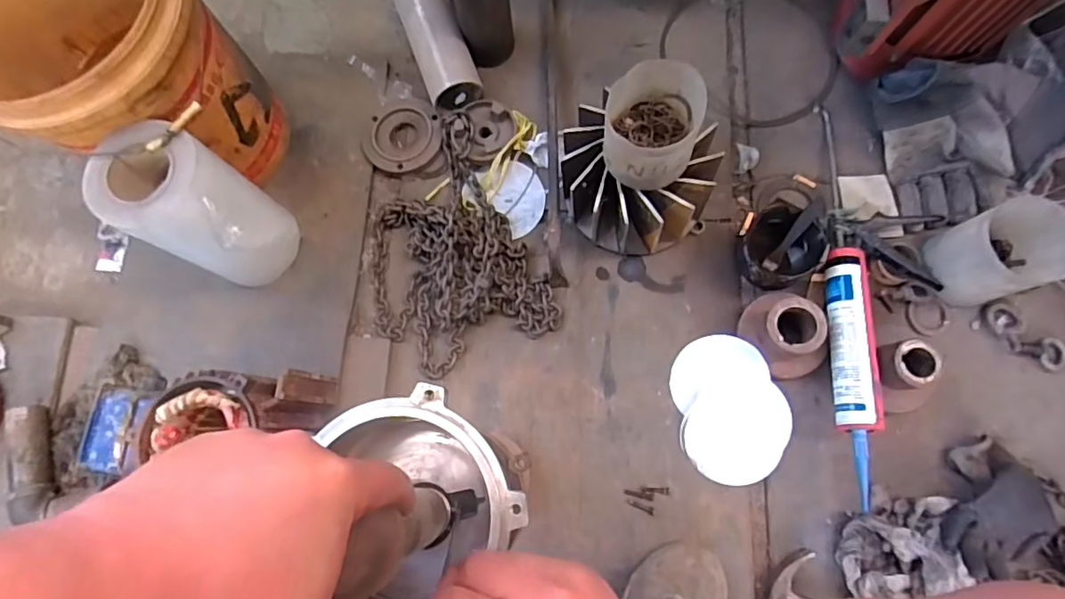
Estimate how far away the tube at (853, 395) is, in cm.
72.9
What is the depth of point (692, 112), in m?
0.636
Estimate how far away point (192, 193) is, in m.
0.688
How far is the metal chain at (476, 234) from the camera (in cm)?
82.8
